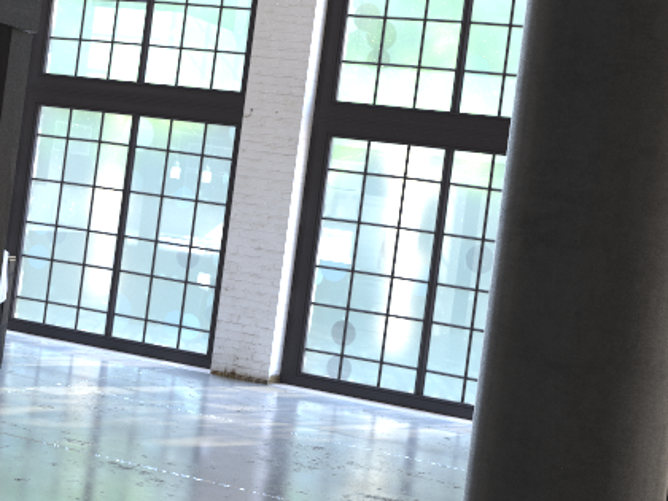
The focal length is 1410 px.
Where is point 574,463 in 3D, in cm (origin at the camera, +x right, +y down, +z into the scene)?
(61, 54, 376)

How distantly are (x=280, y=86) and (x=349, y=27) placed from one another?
0.80 meters

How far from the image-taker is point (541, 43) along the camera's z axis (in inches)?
151

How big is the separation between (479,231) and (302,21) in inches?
92.1

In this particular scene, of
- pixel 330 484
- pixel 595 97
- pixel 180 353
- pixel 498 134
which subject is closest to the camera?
pixel 595 97

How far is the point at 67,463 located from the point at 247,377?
451 cm

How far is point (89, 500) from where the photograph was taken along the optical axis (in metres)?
7.09

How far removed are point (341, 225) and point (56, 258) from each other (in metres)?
2.89

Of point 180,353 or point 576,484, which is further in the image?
point 180,353

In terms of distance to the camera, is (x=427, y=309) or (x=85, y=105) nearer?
(x=427, y=309)

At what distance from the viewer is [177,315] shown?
12.9 m

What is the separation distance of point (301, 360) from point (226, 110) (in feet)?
7.65

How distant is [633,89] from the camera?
3.72m

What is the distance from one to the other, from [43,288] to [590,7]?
10.3 meters

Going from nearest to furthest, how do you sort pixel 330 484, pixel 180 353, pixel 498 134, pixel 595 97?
pixel 595 97 < pixel 330 484 < pixel 498 134 < pixel 180 353

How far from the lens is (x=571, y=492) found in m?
3.76

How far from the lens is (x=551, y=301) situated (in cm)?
377

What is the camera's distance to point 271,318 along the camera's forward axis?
12240mm

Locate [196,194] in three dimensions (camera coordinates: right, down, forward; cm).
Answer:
(-125, -51, 1283)

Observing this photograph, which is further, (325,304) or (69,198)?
(69,198)

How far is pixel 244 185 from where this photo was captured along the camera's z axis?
12.3 metres

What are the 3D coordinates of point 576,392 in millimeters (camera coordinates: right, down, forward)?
(616, 360, 3753)

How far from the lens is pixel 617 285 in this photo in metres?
3.74
